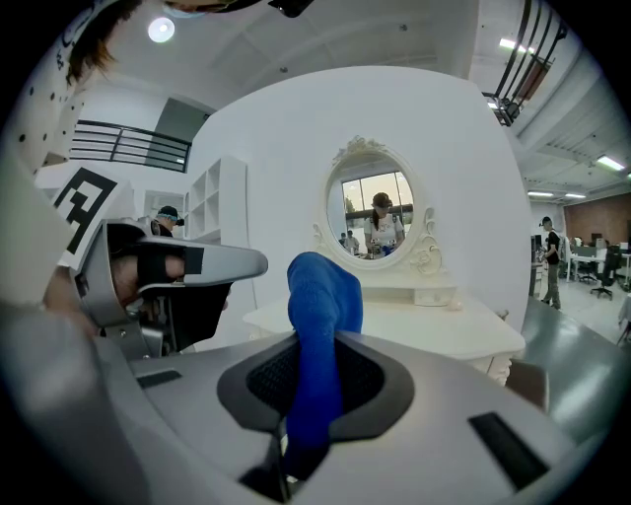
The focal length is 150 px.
Give me the direct distance from pixel (x=436, y=268) to the cloth at (x=320, y=306). [cm]
About 71 cm apart.

Give me the direct distance from pixel (x=232, y=151) to pixel (x=435, y=236). [cm]
About 192 cm apart.

Give me the direct distance from pixel (x=254, y=286) to pixel (x=264, y=137). [cm]
About 128 cm apart.

Give me the direct distance from pixel (x=447, y=242) to pixel (x=317, y=184). [cm]
About 74 cm apart.

Can you tell how far the cloth at (x=320, y=306) is from the camera, in cm?
Approximately 10 cm.

